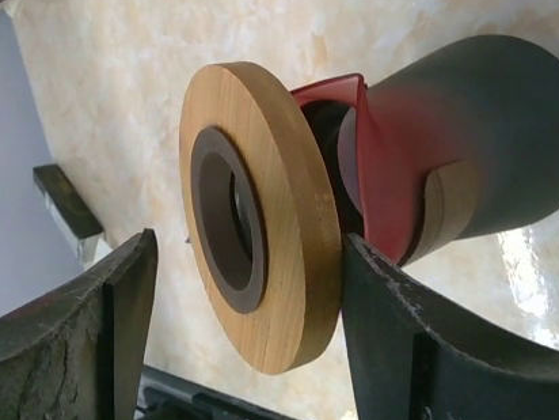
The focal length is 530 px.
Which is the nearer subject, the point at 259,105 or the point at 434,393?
the point at 434,393

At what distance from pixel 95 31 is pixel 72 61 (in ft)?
0.34

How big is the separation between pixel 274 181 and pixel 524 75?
135 mm

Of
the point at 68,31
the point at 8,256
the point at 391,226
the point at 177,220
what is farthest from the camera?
the point at 8,256

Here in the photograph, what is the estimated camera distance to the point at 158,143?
1.774 ft

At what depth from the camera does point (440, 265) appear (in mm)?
303

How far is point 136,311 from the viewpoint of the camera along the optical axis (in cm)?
12.0

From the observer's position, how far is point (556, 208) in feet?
0.77

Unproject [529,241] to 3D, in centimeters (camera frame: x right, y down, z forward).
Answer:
(11.9, 1.5, 25.8)

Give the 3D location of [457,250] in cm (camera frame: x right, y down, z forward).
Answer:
(9.6, 2.1, 29.1)

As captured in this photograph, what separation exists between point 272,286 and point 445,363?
0.08 metres

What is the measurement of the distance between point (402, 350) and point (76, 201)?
75.7 cm

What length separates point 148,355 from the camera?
2.423 feet

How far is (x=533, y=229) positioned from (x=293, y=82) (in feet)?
0.58

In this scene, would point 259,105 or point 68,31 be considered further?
point 68,31

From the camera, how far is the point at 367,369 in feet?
0.38

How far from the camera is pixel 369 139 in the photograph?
0.16 meters

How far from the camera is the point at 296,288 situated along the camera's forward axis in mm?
137

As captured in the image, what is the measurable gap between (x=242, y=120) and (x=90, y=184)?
651mm

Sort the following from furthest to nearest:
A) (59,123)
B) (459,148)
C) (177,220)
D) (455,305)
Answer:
1. (59,123)
2. (177,220)
3. (459,148)
4. (455,305)

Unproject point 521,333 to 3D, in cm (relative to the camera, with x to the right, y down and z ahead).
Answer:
(12.2, 6.2, 27.5)

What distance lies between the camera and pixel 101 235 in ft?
2.43
